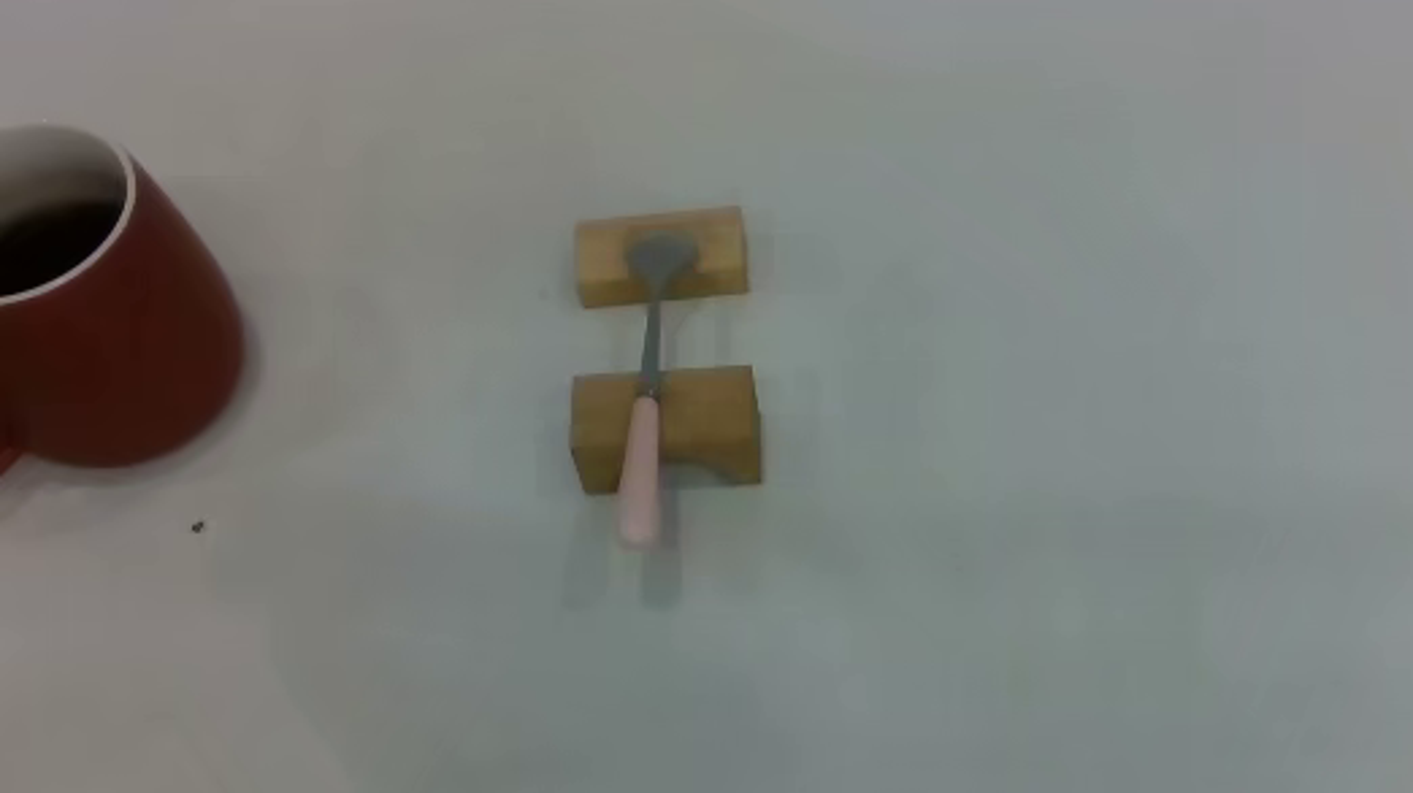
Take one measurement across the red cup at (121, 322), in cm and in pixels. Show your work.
Physical size ≈ 10.7 cm
Opposite edges: (121, 150), (121, 464)
Apparent size = 464 − 150 = 314 px
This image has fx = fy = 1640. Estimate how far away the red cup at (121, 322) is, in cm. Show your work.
Distance from the camera = focal length × physical size ÷ apparent size = 1640 × 10.7 ÷ 314 = 55.9 cm
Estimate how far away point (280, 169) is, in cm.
64.7
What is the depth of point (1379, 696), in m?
0.53
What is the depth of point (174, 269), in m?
0.55
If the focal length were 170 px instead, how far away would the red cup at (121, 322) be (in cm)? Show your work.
Distance from the camera = focal length × physical size ÷ apparent size = 170 × 10.7 ÷ 314 = 5.8 cm
